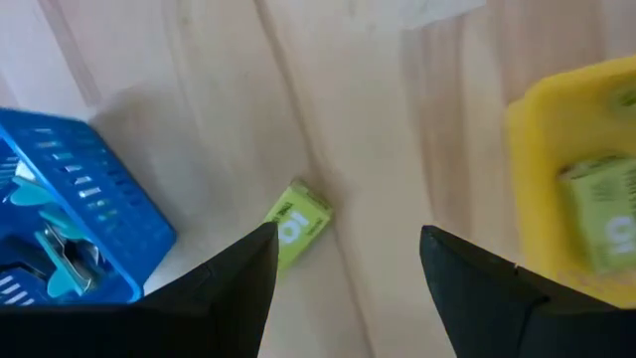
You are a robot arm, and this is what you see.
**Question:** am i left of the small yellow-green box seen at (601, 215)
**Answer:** yep

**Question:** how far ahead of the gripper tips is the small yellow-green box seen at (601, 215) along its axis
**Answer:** 0.058m more.

